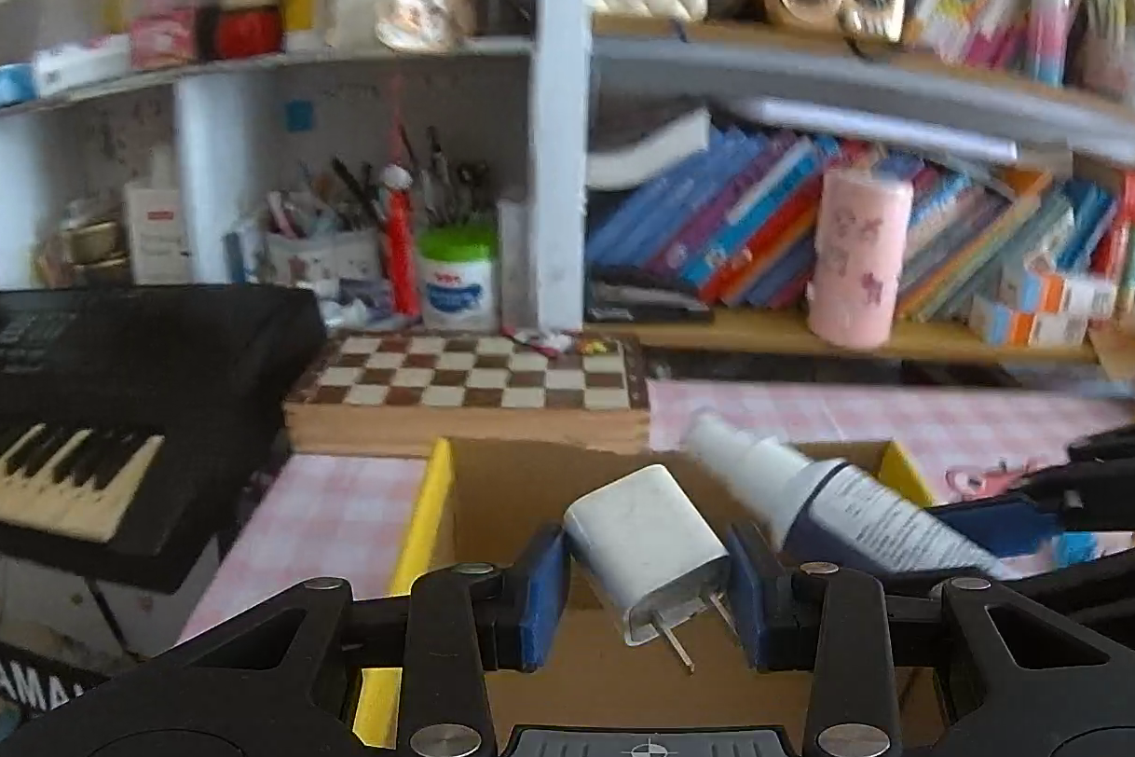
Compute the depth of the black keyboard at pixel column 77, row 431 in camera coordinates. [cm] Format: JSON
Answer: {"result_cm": 44.1}
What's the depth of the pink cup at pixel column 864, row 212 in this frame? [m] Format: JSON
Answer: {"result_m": 0.599}
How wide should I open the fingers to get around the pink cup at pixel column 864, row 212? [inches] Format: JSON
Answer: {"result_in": 3.2}
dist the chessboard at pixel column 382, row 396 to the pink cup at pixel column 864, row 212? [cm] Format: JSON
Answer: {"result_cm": 43.8}
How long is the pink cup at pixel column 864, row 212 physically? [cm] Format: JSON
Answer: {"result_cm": 16.8}
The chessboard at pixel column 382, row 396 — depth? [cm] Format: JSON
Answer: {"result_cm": 49.2}
